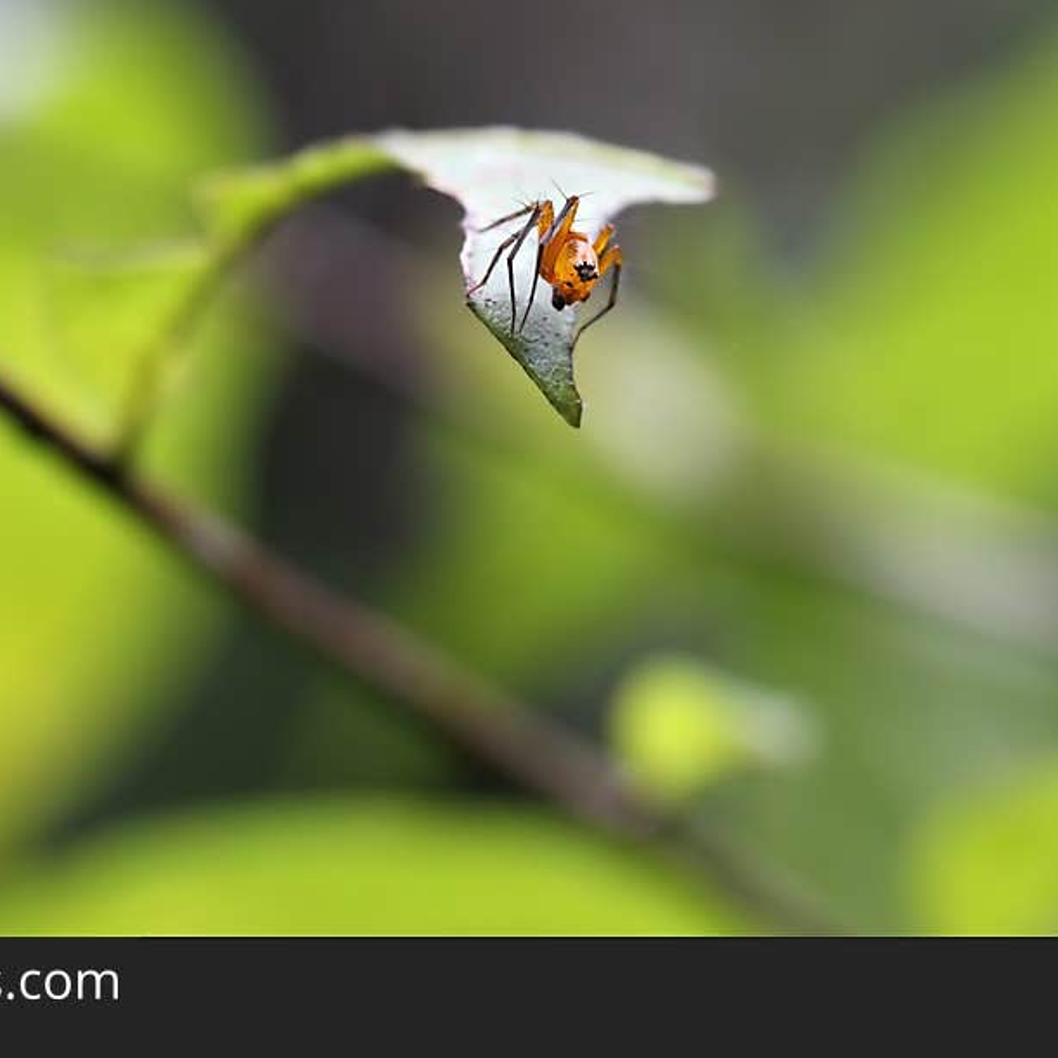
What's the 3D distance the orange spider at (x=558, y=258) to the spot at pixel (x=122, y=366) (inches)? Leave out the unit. 3.2
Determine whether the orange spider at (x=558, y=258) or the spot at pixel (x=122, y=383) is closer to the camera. orange spider at (x=558, y=258)
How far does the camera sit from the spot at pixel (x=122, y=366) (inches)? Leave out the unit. 10.4
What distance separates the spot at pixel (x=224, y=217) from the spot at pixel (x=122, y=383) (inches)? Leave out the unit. 1.0
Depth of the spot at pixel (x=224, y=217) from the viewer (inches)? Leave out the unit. 9.7
